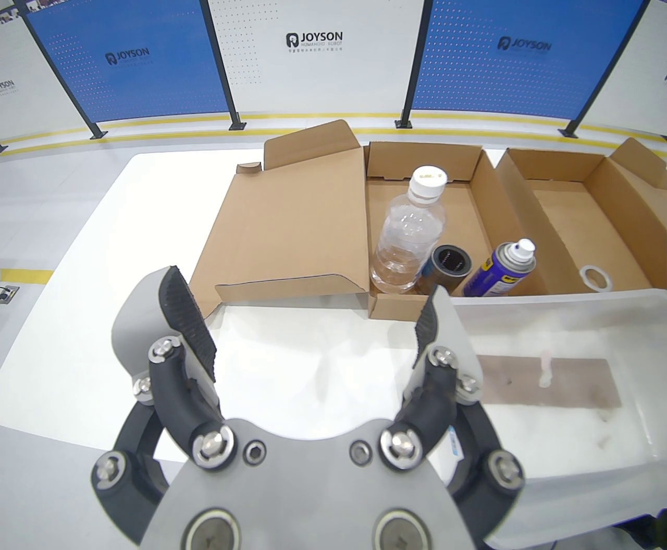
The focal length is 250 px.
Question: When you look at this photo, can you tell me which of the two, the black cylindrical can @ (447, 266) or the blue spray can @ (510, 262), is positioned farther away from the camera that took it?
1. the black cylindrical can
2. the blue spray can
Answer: 1. the black cylindrical can

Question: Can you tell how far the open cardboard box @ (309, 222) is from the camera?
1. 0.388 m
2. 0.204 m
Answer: 1. 0.388 m

